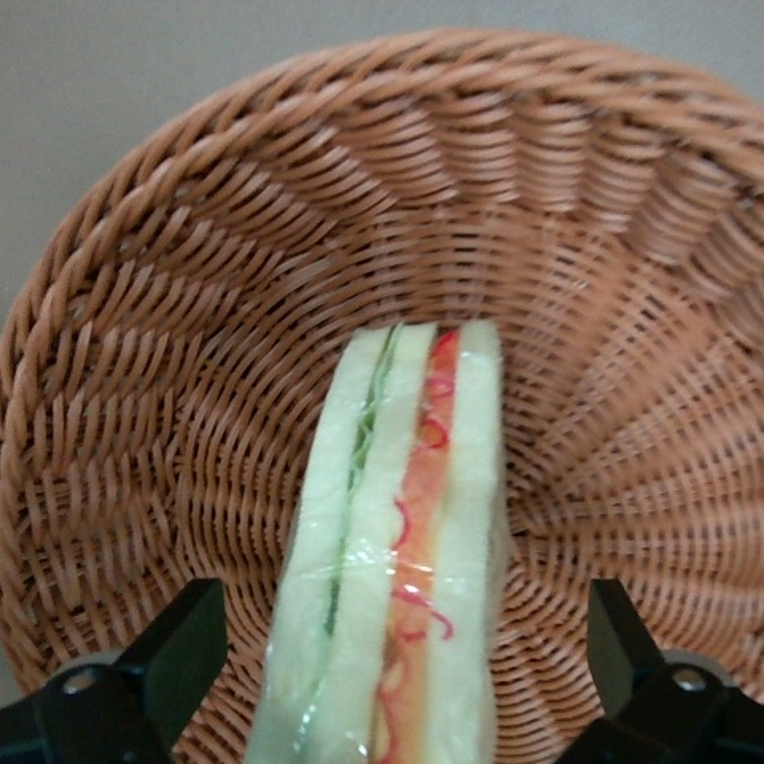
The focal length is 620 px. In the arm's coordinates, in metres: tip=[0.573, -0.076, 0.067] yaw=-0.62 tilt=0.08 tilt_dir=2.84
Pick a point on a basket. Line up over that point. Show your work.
Basket: pixel (693, 287)
Spot straight below the gripper: (412, 587)
Error right in the picture ~ 0.083 m
Error up in the picture ~ 0.076 m
Picture right, in the arm's axes = (cos(yaw), sin(yaw)) = (cos(-0.62), sin(-0.62)) = (0.814, -0.581)
Picture up, in the arm's axes = (-sin(yaw), cos(yaw)) = (0.581, 0.814)
Move = error right * picture right + error up * picture up = 0.083 * (0.814, -0.581) + 0.076 * (0.581, 0.814) = (0.112, 0.014) m
New position = tip + move = (0.573, -0.076) + (0.112, 0.014) = (0.685, -0.062) m
Length of the move = sqrt(0.112**2 + 0.014**2) = 0.113 m
Lined up before the move (within 0.02 m)? 0.113 >= 0.02, so no
